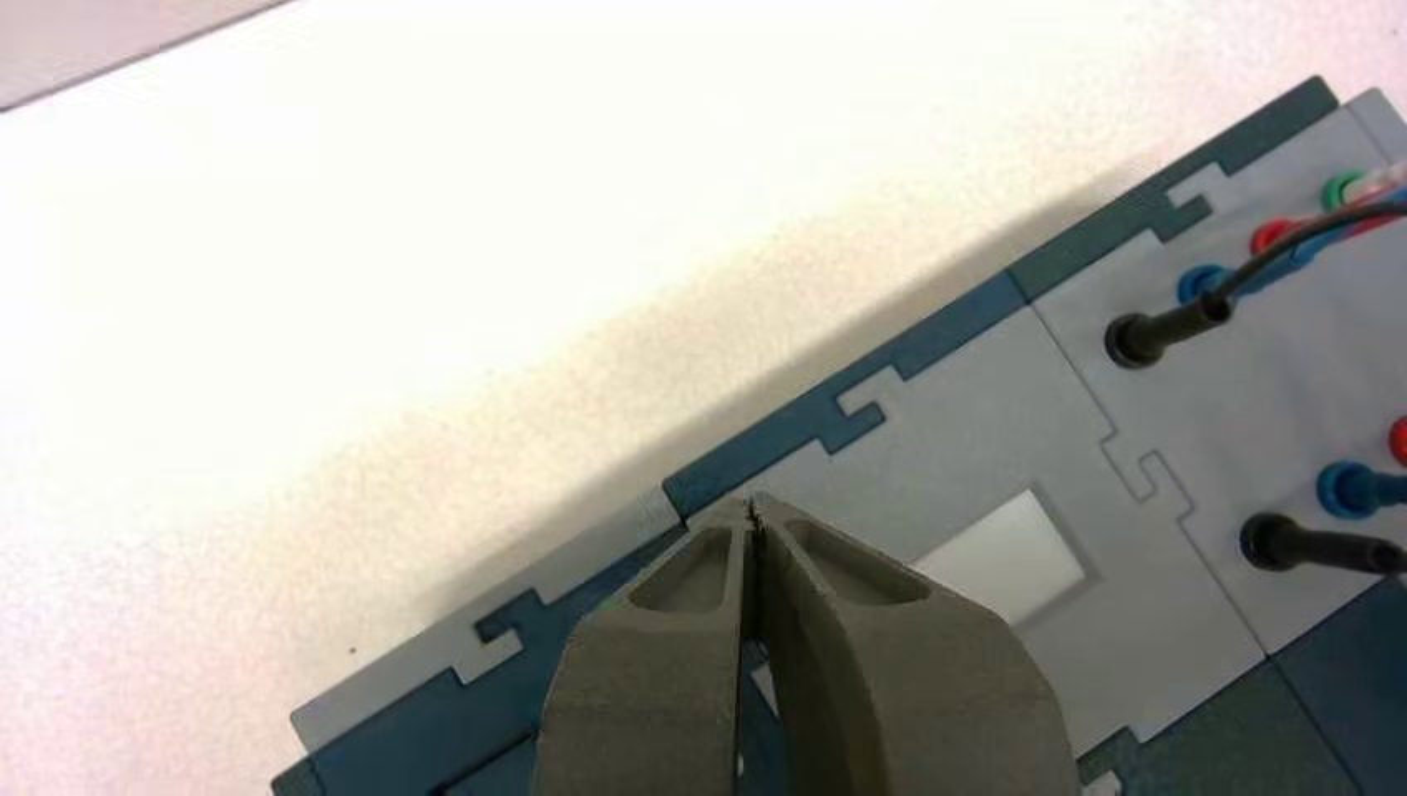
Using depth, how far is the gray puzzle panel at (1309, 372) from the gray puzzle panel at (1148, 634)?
I'd say 7.6 cm.
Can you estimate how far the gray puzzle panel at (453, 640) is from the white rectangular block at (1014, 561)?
Roughly 13.2 cm in a straight line.
